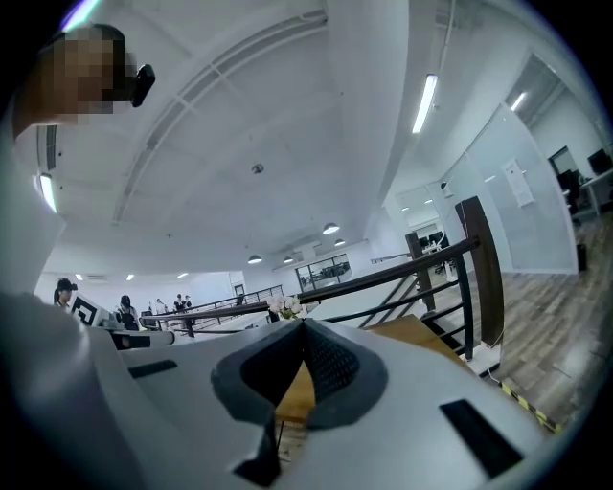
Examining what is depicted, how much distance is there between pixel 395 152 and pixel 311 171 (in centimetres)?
223.1

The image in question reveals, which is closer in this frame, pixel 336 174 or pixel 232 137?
pixel 232 137

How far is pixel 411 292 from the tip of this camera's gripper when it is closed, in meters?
2.479

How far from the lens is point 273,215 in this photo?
4.503 metres

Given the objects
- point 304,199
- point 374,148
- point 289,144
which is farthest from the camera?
point 304,199

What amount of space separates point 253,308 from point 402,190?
3731 millimetres

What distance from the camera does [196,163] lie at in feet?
6.701

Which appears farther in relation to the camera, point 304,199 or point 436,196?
point 304,199

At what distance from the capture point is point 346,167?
10.914 ft

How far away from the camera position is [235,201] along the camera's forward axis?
134.89 inches

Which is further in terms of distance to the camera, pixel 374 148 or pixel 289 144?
pixel 289 144

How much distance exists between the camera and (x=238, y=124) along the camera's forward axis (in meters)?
1.693

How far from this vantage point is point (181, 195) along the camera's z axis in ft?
8.305

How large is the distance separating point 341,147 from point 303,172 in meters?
1.034

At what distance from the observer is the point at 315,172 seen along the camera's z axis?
329.2 cm

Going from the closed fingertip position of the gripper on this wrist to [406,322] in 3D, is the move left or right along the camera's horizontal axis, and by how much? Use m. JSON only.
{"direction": "right", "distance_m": 0.549}

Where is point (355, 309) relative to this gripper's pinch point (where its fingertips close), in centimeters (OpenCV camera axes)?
(76.1, 89.1, 192.2)

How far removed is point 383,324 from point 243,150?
307.7 centimetres

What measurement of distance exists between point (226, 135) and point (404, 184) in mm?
3781

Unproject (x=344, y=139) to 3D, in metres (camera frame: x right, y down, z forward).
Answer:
(0.772, -2.192, 2.465)

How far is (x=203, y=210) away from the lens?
319.7 cm

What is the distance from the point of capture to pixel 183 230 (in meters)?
3.341

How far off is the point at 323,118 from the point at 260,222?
348.8 centimetres

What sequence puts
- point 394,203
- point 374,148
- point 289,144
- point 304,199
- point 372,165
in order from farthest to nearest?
point 304,199 → point 394,203 → point 289,144 → point 372,165 → point 374,148

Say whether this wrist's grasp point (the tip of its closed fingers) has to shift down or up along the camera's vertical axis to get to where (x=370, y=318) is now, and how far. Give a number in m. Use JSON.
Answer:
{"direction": "down", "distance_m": 1.015}

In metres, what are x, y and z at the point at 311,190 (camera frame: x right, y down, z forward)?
(0.160, -1.607, 3.927)

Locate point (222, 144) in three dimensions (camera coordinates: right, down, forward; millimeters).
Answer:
(-1398, -1740, 1915)
